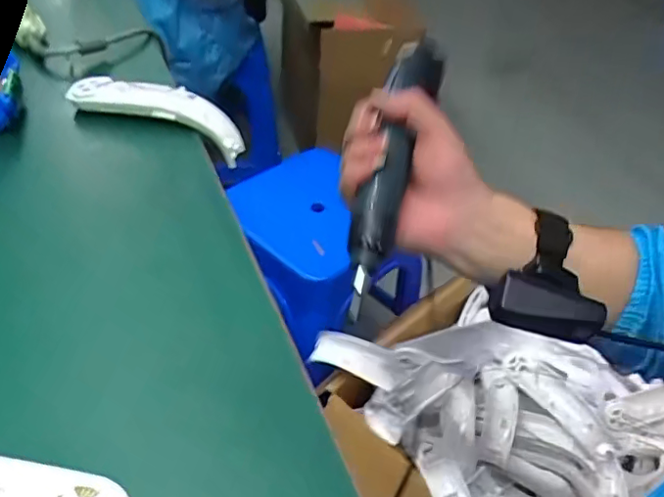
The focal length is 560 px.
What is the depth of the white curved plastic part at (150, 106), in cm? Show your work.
Opposite edges: (72, 84), (244, 150)
Real size ≈ 20.5 cm
Size in the image = √((244 - 72)² + (150 - 84)²) = 184 px
Distance = focal length · real size / size in the image = 560 · 20.5 / 184 = 62.4 cm
